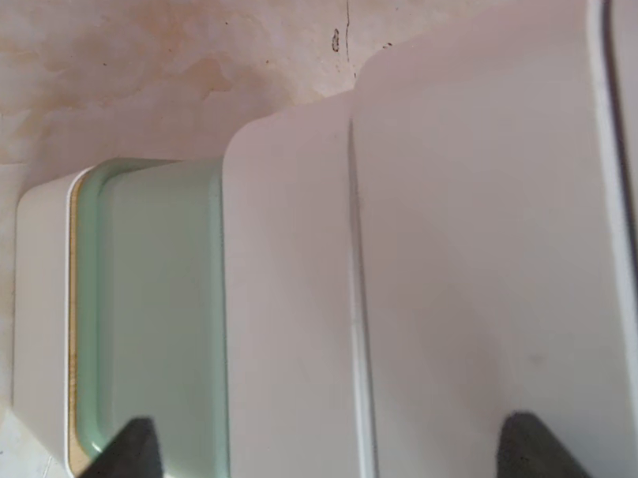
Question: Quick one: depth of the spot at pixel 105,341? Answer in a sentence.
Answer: I'd estimate 23.6 cm.

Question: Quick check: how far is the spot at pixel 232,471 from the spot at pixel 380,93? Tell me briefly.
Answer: 11.6 cm or so.

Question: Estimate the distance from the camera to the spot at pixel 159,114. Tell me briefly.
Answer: About 36.3 cm from the camera.

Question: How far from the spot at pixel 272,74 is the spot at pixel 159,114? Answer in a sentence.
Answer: That's roughly 10.8 cm.

